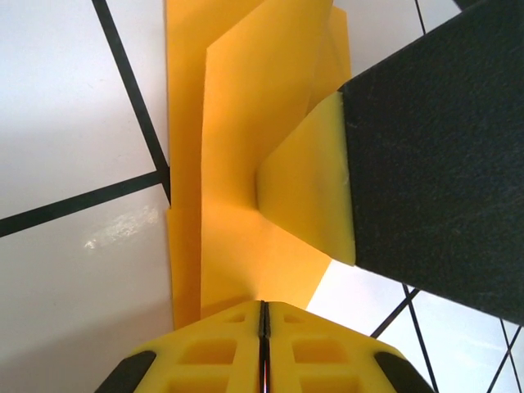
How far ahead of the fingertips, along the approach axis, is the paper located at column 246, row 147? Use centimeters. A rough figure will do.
approx. 3 cm
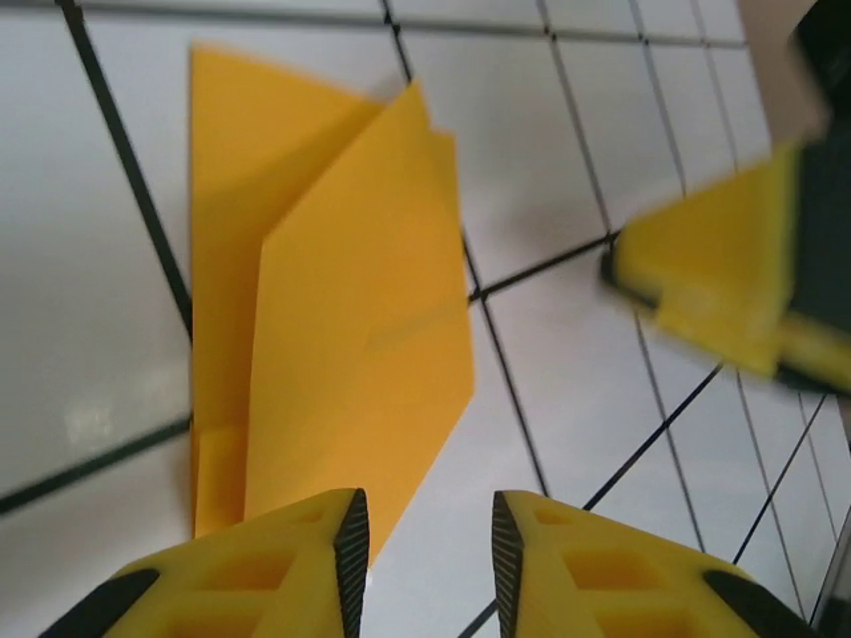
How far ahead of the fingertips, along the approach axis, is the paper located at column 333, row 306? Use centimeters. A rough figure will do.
approx. 7 cm
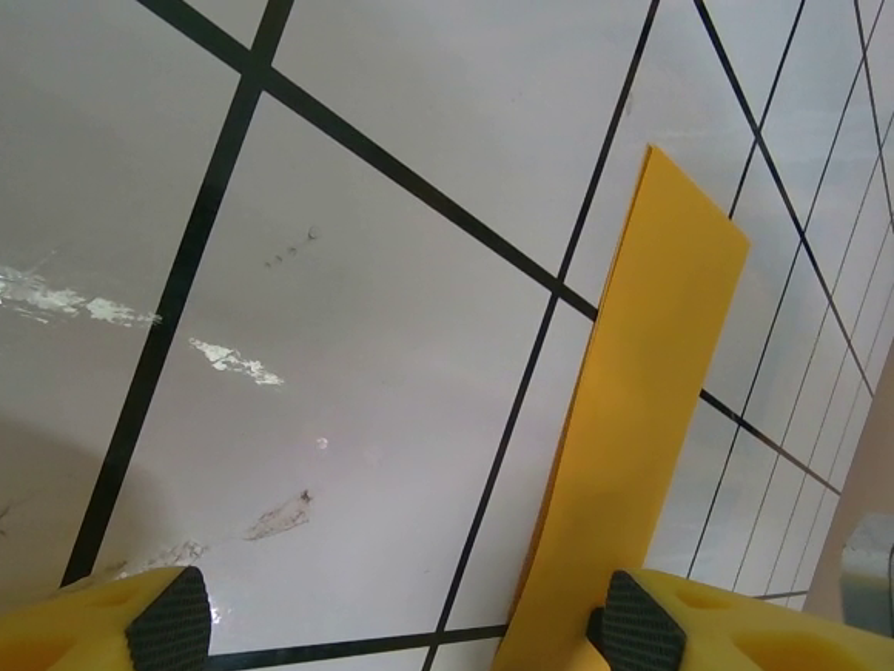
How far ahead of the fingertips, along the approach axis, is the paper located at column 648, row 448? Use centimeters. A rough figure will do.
approx. 13 cm
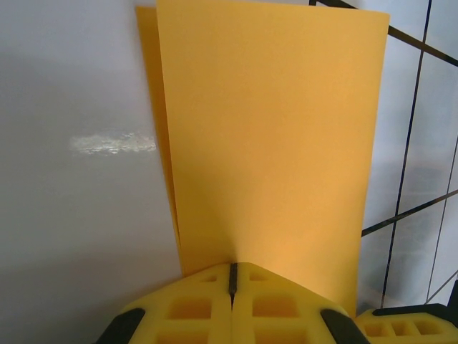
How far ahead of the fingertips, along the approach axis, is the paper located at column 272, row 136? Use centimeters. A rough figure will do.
approx. 2 cm
